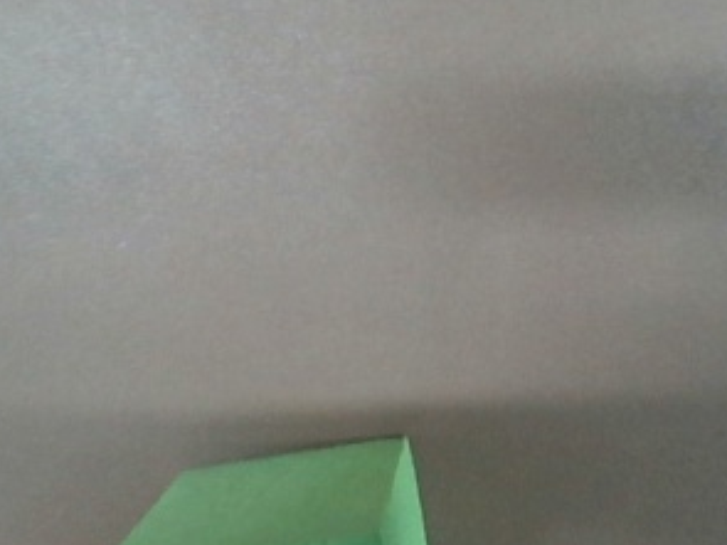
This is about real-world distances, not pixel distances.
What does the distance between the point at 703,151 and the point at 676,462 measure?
0.255 ft

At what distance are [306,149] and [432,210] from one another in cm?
3.4

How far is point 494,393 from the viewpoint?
0.240m

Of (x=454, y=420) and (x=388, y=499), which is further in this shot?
(x=454, y=420)

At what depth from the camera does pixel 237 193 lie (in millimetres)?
236

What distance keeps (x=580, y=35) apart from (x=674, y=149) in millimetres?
35

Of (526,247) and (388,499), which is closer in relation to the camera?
(388,499)

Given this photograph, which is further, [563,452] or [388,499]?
[563,452]

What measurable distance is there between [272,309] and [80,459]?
65mm

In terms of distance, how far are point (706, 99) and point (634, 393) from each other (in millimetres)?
73

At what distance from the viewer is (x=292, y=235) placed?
0.237m

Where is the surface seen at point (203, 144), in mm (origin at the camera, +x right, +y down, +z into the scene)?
(-39, -31, 234)

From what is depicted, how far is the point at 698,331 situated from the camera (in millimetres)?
234

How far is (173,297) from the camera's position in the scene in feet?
0.792

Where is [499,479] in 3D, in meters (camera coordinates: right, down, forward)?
(0.035, 0.053, 0.243)

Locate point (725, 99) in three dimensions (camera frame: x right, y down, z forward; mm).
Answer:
(86, -41, 224)

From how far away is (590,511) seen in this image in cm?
24.3

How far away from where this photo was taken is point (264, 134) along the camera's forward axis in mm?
233

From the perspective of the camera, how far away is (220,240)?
0.238 metres

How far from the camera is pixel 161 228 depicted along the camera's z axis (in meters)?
0.239

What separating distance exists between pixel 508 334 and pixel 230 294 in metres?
0.070
